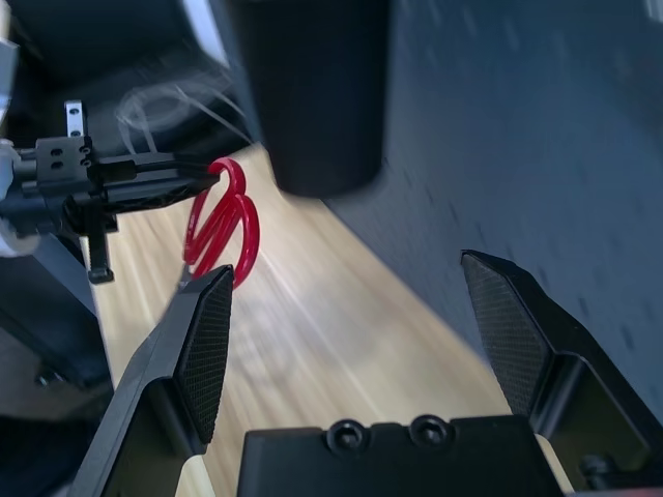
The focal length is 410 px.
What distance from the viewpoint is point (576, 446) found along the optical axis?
0.080m

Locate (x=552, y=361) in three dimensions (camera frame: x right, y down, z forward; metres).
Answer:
(0.045, 0.022, 0.080)

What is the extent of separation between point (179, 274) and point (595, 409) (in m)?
0.436

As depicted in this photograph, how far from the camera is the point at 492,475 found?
5.8cm

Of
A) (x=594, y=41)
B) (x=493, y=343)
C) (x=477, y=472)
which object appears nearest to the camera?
(x=477, y=472)

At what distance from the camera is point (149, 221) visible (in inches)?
20.76

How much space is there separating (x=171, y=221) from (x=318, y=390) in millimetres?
303

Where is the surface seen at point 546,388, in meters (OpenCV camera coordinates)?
(0.045, 0.029, 0.084)

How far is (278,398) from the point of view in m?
0.347

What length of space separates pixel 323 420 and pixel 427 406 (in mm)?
84

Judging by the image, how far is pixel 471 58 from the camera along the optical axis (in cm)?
22.8

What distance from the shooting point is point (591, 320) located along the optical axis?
0.252 metres

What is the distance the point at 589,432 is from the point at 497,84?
19.8 centimetres

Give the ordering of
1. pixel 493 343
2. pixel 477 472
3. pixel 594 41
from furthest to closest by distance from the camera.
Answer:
1. pixel 594 41
2. pixel 493 343
3. pixel 477 472

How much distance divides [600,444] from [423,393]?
0.275 meters

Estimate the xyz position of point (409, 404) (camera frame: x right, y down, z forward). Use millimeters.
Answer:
(67, 126, 329)

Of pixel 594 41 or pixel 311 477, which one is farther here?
pixel 594 41

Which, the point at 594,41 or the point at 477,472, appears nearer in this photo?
the point at 477,472

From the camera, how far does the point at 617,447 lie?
0.068 metres

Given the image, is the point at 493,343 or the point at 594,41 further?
the point at 594,41

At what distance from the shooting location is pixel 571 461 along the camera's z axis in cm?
8.2

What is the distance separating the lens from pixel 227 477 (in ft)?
1.021
